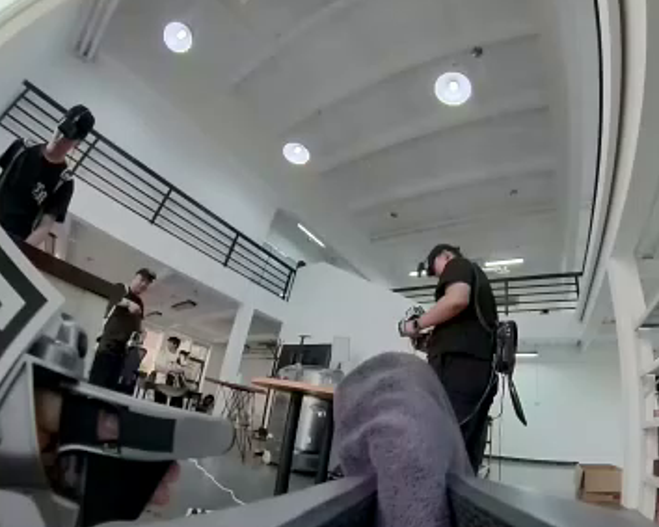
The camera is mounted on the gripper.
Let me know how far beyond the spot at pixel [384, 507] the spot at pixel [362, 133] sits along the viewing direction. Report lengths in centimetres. 554 cm.
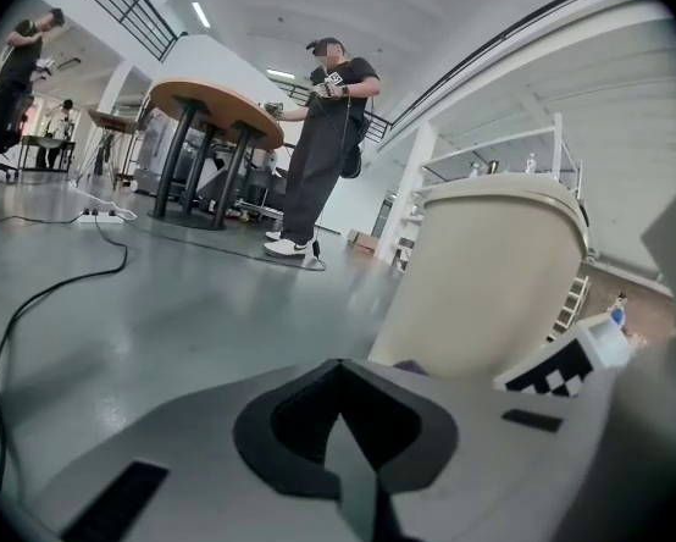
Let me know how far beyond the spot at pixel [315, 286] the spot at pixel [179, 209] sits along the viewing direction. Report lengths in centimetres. 51 cm.
